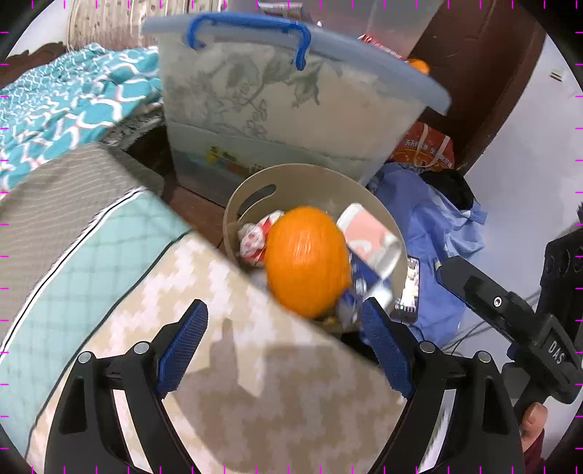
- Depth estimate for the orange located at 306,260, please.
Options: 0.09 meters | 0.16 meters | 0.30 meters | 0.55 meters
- 0.16 meters
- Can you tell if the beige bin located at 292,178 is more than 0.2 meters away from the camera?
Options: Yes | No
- Yes
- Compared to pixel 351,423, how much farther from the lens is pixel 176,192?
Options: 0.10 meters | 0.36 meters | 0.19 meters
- 0.36 meters
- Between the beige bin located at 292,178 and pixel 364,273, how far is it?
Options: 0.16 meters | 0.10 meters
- 0.16 meters
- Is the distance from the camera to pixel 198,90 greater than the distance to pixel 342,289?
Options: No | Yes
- Yes
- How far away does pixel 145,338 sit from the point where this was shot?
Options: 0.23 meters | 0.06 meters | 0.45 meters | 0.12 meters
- 0.12 meters
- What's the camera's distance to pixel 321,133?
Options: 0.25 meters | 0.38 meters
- 0.25 meters
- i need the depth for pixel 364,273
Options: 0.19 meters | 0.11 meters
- 0.19 meters
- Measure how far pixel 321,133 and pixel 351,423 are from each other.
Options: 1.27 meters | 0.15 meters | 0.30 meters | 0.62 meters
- 0.30 meters
